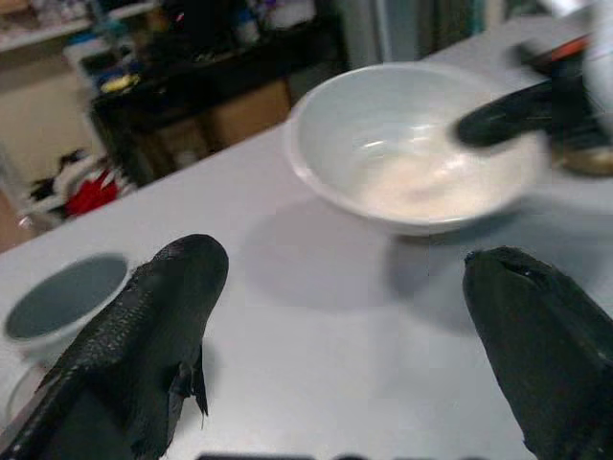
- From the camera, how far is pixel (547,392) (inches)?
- Roughly 2.7 in from the viewpoint.
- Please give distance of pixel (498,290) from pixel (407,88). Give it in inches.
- 10.2 in
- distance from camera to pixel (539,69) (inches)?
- About 8.7 in from the camera.
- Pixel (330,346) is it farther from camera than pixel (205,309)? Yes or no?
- Yes.
